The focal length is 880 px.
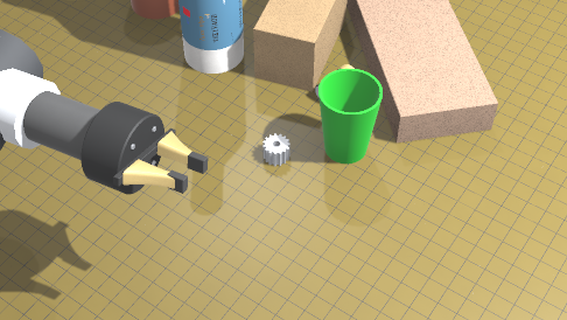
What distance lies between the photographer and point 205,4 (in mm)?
1003

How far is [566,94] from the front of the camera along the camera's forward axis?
3.507ft

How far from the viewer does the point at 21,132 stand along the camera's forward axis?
31.51 inches

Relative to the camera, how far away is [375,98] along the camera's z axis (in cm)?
96.2

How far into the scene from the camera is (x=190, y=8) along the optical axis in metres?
1.015

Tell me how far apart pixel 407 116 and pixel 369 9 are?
18.0 centimetres

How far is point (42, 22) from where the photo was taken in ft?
3.775

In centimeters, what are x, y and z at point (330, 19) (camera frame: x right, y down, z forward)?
(5.7, -16.9, 105.9)

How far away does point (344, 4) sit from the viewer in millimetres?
1119

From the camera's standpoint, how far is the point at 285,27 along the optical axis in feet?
3.355

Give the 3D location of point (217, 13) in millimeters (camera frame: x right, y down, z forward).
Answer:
(-76, -170, 1016)

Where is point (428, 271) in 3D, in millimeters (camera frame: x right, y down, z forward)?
(147, 113, 910)

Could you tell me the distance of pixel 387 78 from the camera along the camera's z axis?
1021 mm
